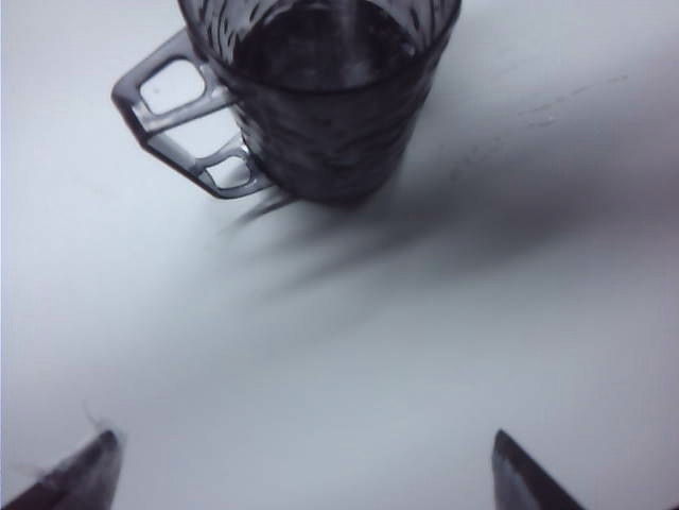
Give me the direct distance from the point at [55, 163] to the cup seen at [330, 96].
160 mm.
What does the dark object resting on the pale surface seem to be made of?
It seems to be made of tinted glass or clear plastic.
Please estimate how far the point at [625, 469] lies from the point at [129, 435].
201 mm.
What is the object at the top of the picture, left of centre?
A mug with an angular handle
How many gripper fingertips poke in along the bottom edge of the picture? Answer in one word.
Two
